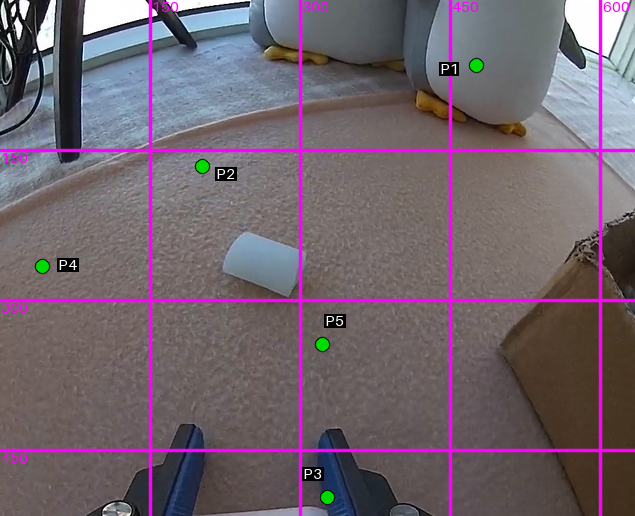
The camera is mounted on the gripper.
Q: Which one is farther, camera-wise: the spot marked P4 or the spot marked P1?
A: spot marked P1
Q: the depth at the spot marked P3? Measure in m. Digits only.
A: 0.094
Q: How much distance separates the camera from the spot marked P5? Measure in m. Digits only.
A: 0.143
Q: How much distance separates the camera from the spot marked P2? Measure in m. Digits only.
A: 0.203
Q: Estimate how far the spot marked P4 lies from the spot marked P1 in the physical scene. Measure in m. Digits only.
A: 0.288
